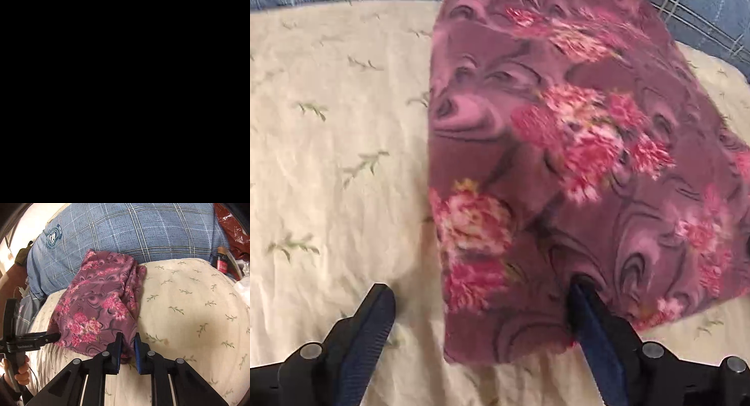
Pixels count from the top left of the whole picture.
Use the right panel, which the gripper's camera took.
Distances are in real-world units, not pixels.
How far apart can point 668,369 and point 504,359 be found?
0.062m

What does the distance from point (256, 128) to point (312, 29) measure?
0.379 ft

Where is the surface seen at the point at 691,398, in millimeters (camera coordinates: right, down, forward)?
(51, 51, 58)

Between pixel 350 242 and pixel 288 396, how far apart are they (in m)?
0.095

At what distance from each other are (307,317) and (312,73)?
0.540 ft

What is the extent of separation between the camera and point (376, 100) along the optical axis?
18.1 cm

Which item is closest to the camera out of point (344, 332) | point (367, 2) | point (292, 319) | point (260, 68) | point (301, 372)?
point (301, 372)

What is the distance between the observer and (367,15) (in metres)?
0.224

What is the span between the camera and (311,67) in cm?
18.1

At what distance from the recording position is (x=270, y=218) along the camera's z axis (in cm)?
13.0

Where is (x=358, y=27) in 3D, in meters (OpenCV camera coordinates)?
(-0.119, -0.151, 0.214)

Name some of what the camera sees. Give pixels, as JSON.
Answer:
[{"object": "purple floral garment", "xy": [564, 139]}]

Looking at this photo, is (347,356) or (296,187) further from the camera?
(296,187)

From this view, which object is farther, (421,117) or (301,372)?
(421,117)

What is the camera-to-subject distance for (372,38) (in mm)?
210

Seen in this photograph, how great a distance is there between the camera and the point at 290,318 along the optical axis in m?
0.112

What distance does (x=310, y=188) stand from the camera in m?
0.142

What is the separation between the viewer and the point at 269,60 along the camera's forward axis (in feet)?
0.568
